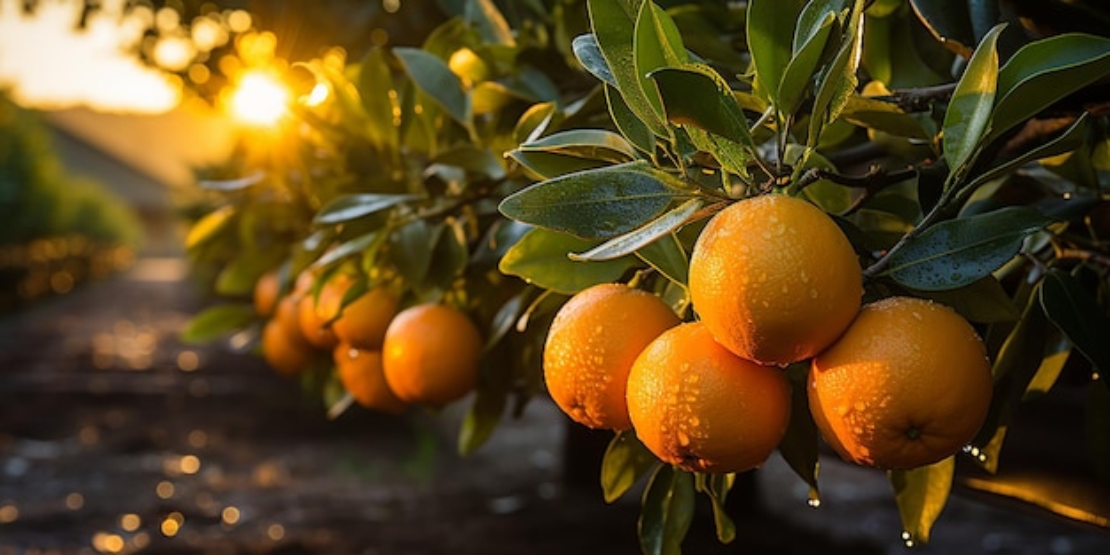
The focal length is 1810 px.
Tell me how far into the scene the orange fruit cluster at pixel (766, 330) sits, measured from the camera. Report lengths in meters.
0.730 metres

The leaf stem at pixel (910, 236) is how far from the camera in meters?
0.780 metres

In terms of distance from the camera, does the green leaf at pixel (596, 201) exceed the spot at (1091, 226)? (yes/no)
no

